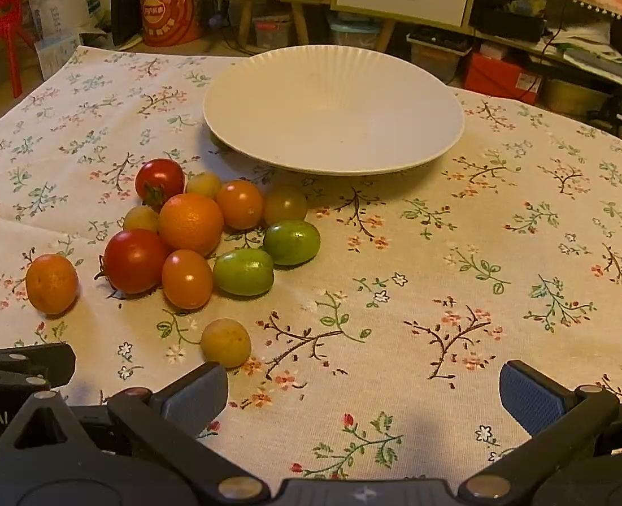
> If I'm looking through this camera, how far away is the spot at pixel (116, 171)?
0.323 metres.
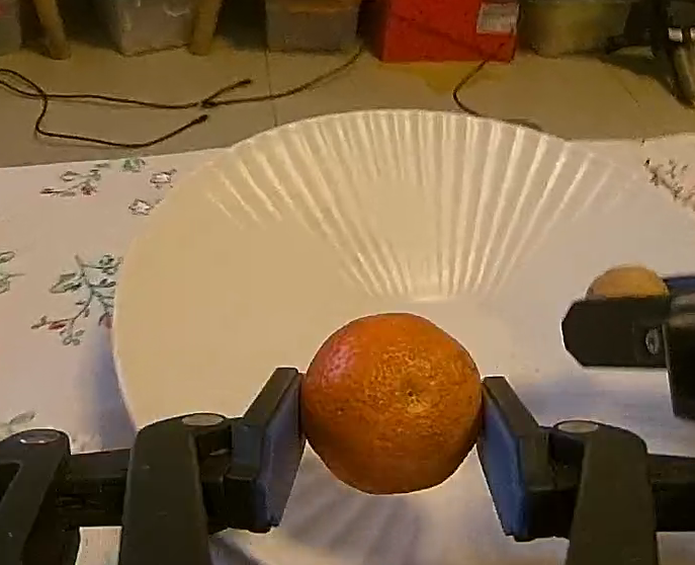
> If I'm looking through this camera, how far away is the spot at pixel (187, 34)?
1.080 metres.
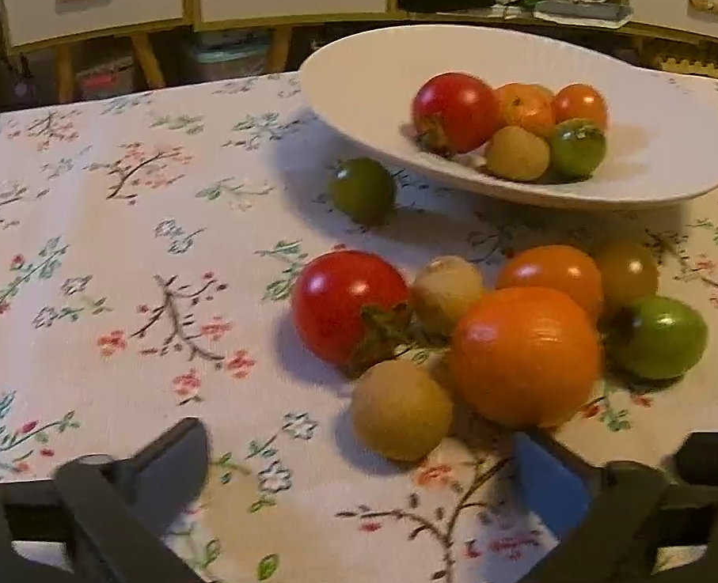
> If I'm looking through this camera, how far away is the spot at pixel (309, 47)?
1.105 metres.
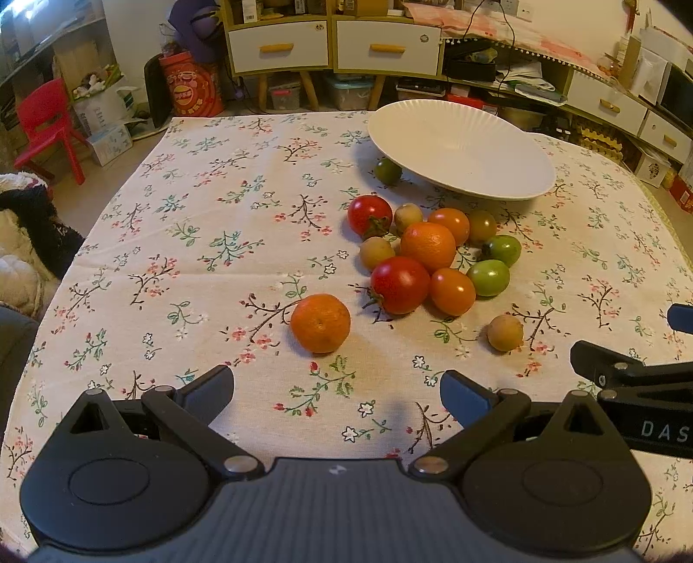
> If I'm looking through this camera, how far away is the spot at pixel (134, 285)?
0.240 metres.
